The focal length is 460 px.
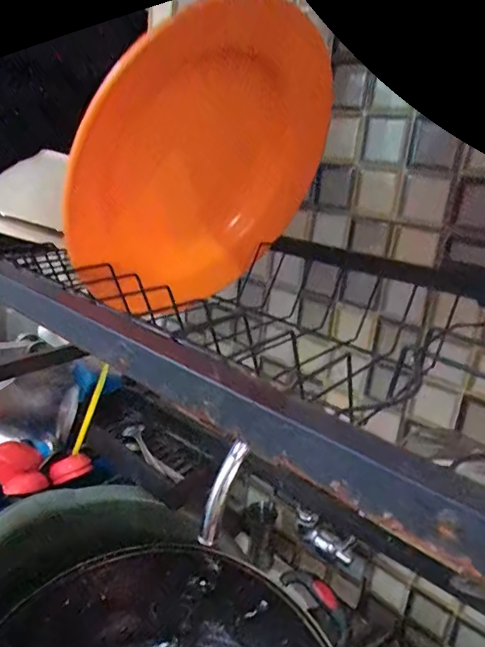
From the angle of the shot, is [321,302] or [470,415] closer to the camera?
[470,415]

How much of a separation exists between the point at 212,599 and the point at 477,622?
0.934 ft

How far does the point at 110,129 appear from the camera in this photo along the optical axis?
0.748ft

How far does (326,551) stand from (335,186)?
1.350 feet

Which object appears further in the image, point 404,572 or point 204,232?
point 404,572

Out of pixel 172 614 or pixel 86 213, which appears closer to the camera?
pixel 86 213

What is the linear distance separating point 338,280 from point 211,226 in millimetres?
207

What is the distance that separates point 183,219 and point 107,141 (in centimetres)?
10.9

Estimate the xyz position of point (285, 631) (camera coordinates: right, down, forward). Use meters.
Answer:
(0.043, 0.313, 0.479)

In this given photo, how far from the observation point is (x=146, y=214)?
0.305 metres

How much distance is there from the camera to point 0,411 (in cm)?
58.9

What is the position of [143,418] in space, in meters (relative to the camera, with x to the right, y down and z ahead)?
(-0.136, 0.130, 0.643)

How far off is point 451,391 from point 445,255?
5.27 inches

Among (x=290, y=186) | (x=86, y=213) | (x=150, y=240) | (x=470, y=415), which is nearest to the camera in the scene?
(x=86, y=213)

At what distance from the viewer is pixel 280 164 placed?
1.182ft

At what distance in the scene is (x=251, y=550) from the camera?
670 mm

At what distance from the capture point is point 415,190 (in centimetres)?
44.8

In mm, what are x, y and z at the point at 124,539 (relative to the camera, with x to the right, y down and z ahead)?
(-125, 226, 493)

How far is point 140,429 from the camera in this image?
0.583m

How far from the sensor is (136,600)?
492 millimetres

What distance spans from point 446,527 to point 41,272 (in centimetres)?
37.7

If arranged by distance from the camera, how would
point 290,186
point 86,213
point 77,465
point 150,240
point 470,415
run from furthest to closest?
point 77,465
point 470,415
point 290,186
point 150,240
point 86,213

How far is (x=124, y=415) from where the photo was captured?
0.633 m
